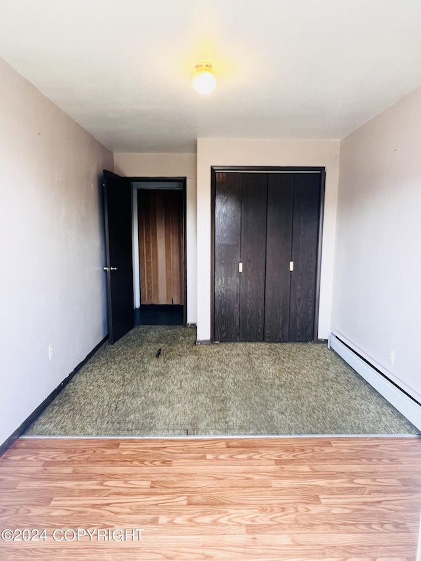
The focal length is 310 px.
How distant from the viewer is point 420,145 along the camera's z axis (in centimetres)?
228

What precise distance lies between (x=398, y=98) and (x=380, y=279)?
148cm

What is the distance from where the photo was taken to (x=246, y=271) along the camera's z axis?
386 centimetres

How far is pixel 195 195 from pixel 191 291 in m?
1.39

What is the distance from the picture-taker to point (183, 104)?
260cm

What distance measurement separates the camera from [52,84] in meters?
2.24

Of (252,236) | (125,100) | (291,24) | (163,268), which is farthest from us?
(163,268)

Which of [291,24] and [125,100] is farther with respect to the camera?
[125,100]

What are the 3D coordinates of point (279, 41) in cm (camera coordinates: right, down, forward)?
(40, -137, 176)

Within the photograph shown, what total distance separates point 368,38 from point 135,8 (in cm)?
127

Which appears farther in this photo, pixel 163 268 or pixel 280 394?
pixel 163 268

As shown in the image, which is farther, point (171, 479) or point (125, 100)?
point (125, 100)

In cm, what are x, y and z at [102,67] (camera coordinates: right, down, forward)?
(-71, -140, 202)

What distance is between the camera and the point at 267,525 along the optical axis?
1490mm

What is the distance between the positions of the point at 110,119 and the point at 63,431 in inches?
107

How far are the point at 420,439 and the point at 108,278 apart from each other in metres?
3.31

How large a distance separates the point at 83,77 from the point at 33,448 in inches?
99.2

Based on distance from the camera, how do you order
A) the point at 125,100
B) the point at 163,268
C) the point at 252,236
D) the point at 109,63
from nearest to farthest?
the point at 109,63 < the point at 125,100 < the point at 252,236 < the point at 163,268

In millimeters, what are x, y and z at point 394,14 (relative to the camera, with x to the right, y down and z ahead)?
(913, -1323, 1529)

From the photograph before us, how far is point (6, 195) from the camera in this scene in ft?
6.45

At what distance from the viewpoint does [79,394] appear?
8.82 feet

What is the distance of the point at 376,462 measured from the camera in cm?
189

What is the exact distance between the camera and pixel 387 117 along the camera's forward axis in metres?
2.68
